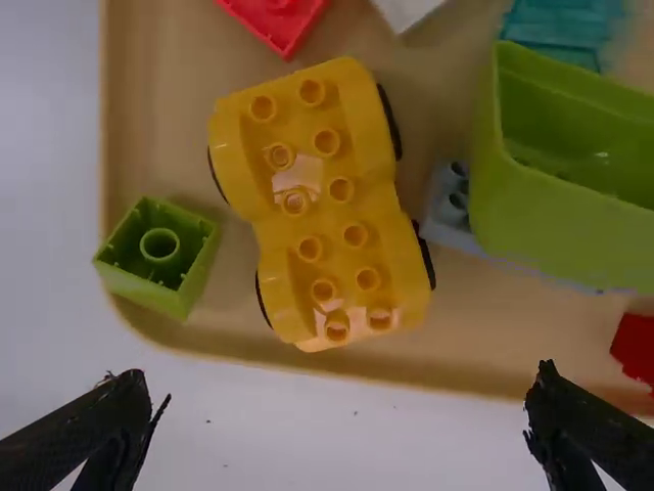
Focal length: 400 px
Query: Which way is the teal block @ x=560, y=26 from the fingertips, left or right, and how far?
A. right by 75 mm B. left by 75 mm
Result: A
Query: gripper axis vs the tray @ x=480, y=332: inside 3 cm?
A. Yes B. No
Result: B
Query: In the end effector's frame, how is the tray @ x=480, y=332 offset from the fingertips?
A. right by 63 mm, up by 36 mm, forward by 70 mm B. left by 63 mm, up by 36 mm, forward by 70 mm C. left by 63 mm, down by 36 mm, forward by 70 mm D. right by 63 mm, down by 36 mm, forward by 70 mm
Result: D
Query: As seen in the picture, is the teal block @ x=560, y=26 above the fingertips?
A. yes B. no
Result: A
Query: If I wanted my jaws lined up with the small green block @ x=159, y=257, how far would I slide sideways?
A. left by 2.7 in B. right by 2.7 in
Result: A
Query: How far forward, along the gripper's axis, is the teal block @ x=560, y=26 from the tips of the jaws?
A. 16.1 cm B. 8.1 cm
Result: B
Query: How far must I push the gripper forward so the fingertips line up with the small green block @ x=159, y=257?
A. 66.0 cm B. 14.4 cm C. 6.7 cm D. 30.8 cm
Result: C
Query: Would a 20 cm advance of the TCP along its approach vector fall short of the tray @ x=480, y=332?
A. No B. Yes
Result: A
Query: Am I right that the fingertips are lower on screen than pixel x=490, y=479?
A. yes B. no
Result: B
